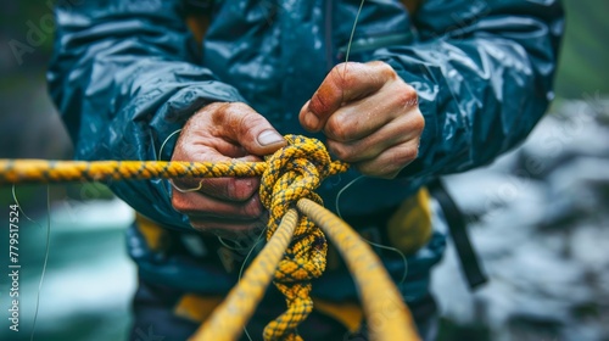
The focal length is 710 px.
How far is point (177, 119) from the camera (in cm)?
47.9
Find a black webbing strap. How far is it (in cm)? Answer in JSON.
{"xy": [459, 235], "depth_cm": 68.7}
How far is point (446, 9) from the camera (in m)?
0.578
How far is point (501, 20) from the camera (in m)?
0.580
